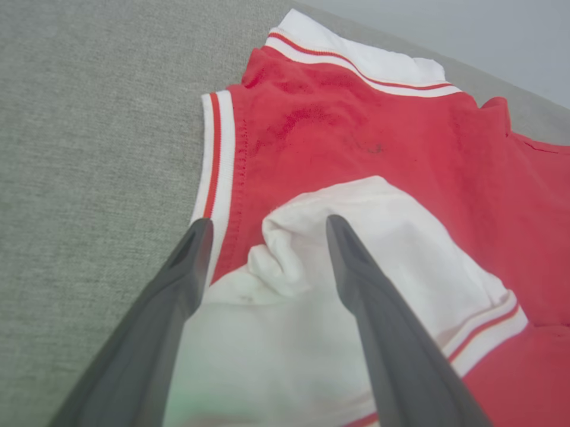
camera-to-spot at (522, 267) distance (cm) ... 18.4
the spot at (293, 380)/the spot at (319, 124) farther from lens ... spot at (319, 124)
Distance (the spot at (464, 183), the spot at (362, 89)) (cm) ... 9.1
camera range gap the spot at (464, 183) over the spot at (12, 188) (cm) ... 7.1
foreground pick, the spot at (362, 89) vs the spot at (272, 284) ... spot at (272, 284)
